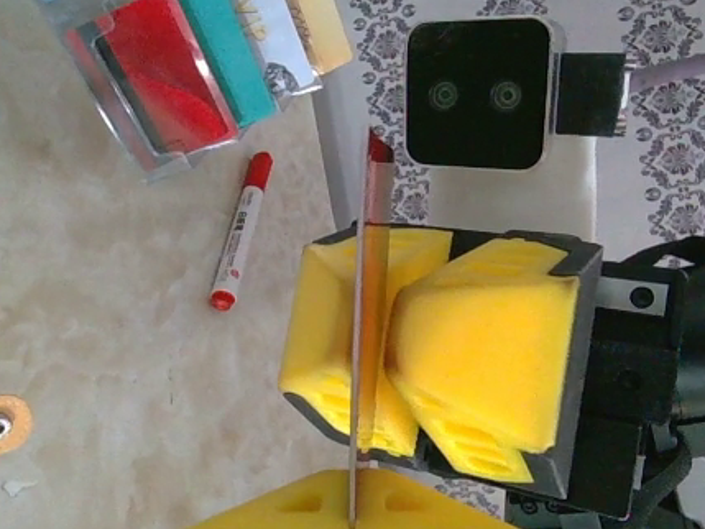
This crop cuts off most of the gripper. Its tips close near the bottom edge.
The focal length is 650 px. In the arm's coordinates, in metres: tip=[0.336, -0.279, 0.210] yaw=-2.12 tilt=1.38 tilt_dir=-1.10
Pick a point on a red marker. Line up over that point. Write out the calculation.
Red marker: at (239, 232)
Going straight down, the gripper lands: left of the image
Gap right in the image ≈ 0.237 m
Gap up in the image ≈ 0.234 m
Image right, in the arm's axes = (cos(yaw), sin(yaw)) = (cos(-2.12), sin(-2.12)) = (-0.522, -0.853)
Image up, in the arm's axes = (-sin(yaw), cos(yaw)) = (0.853, -0.522)
Move = gap right × image right + gap up × image up = 0.237 × (-0.522, -0.853) + 0.234 × (0.853, -0.522) = (0.076, -0.324) m
New position = tip + move = (0.336, -0.279) + (0.076, -0.324) = (0.412, -0.603) m
Length of the move = √(0.076² + (-0.324)²) = 0.333 m
Lined up already (within 0.02 m)? 0.333 ≥ 0.02, so no
